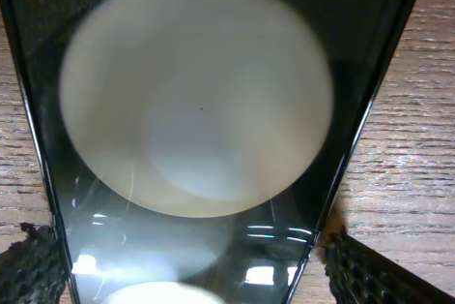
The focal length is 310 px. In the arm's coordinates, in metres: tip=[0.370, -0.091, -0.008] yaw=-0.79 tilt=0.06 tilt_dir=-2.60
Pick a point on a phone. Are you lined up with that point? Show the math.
Phone: pixel (143, 254)
Going straight down, the gripper lands at: (200, 249)
Offset right in the picture ≈ -0.016 m
Offset up in the picture ≈ 0.002 m
Picture right, in the arm's axes = (cos(yaw), sin(yaw)) = (cos(-0.79), sin(-0.79)) = (0.704, -0.710)
Picture up, in the arm's axes = (-sin(yaw), cos(yaw)) = (0.710, 0.704)
Move = offset right × picture right + offset up × picture up = -0.016 × (0.704, -0.710) + 0.002 × (0.710, 0.704) = (-0.010, 0.013) m
New position = tip + move = (0.370, -0.091) + (-0.010, 0.013) = (0.360, -0.078) m
Distance to move = √((-0.010)² + 0.013²) = 0.016 m
Lined up (within 0.02 m)? 0.016 < 0.02, so yes
